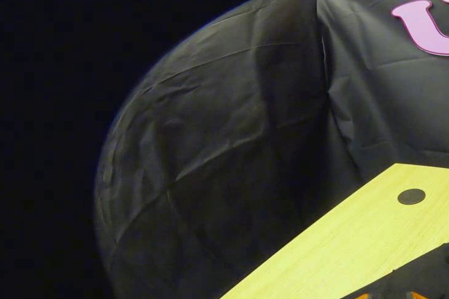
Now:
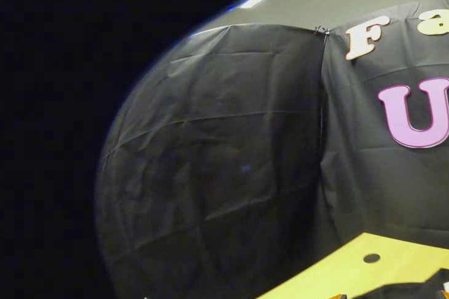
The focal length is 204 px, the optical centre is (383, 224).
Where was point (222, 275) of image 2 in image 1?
[211, 246]
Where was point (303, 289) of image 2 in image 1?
[304, 255]
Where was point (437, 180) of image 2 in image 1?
out of view
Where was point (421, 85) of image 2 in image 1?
out of view
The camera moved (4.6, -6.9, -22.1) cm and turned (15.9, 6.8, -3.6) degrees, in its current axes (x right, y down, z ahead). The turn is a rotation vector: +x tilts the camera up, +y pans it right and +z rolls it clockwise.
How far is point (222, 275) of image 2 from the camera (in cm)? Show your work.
In image 1: (211, 246)
Lens distortion: too large to triangulate
Depth: about 54.7 cm
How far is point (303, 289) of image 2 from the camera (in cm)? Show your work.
In image 1: (304, 255)
Lens distortion: too large to triangulate
Depth: about 48.9 cm
